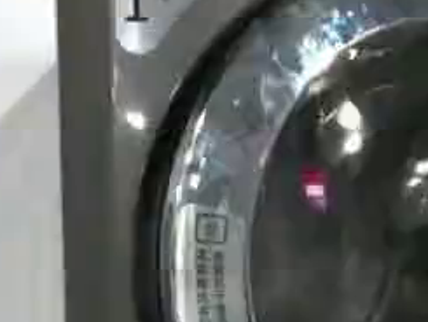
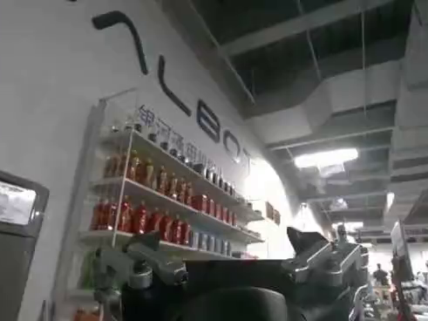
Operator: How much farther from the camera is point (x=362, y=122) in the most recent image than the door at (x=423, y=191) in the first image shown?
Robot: 504.2 centimeters
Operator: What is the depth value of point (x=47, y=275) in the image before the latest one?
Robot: About 118.6 centimeters
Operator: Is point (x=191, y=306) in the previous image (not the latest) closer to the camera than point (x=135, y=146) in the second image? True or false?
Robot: True
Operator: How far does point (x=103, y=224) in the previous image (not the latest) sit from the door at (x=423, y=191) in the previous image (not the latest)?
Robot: About 32.1 centimeters
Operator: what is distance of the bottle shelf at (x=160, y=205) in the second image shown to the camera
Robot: About 205.4 centimeters
